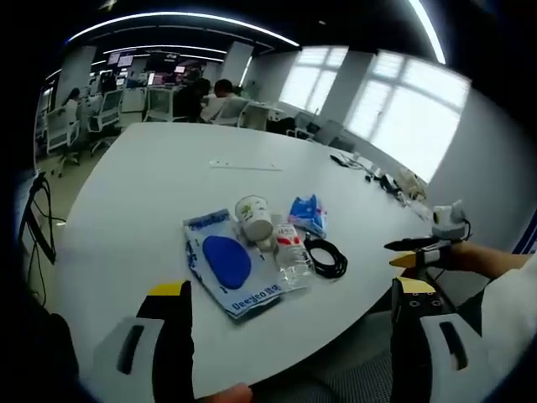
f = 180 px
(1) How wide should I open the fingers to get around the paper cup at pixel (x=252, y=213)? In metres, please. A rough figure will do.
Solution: around 0.06 m
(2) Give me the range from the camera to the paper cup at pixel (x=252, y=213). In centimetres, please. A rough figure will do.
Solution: around 33 cm
